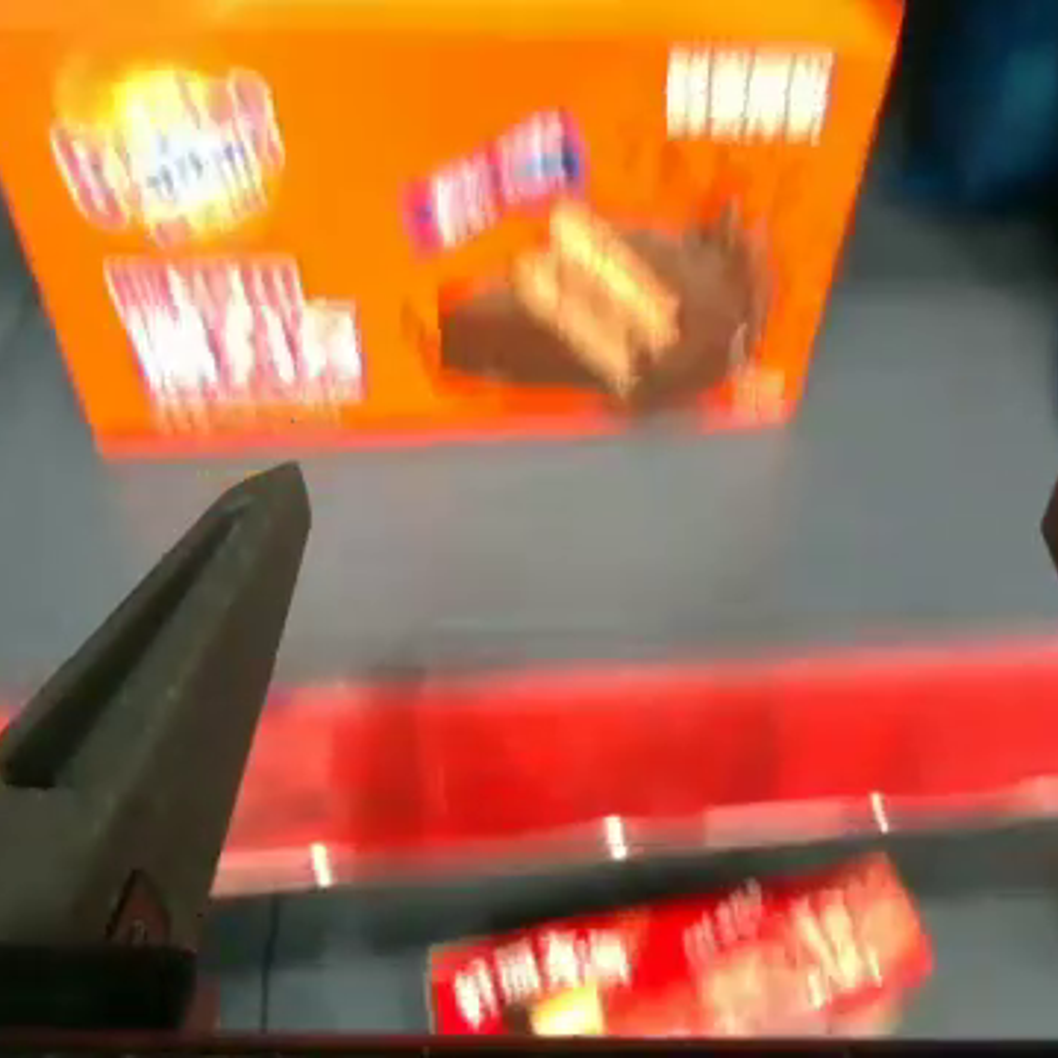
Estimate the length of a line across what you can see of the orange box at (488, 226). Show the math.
Real size ≈ 17.6 cm
Edge pixels: (19, 226), (844, 226)
Size in the image = 844 - 19 = 825 px
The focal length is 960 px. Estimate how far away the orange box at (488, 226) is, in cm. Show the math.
Depth = focal length × real size / size in the image = 960 × 17.6 / 825 = 20.5 cm
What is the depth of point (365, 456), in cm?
23.6
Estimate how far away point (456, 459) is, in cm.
23.9
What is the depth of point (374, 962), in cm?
59.4
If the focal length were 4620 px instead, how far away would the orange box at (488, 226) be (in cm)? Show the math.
Depth = focal length × real size / size in the image = 4620 × 17.6 / 825 = 98.6 cm
